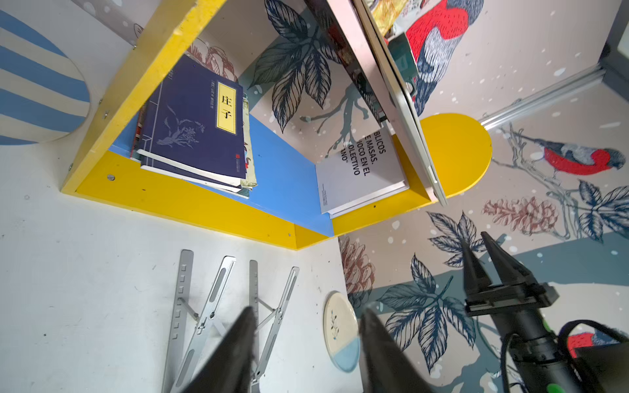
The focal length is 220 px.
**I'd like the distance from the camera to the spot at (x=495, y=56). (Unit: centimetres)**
62.4 cm

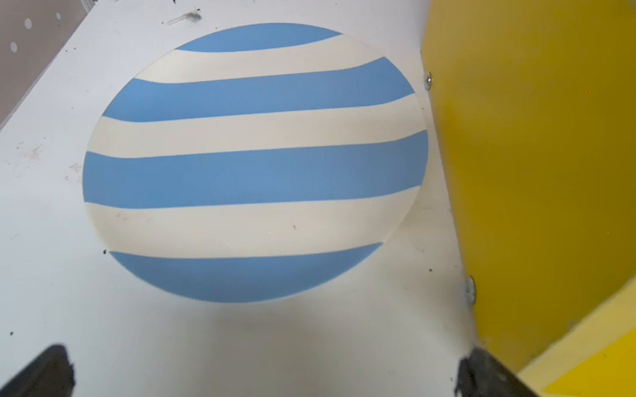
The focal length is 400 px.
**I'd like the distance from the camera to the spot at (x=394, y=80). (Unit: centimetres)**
25.3 cm

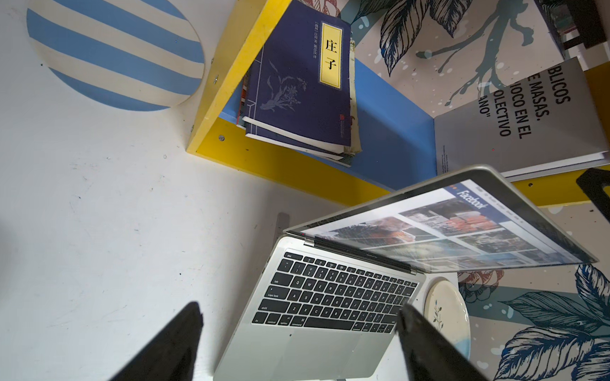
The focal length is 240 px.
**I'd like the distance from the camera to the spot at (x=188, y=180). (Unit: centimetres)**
35.5 cm

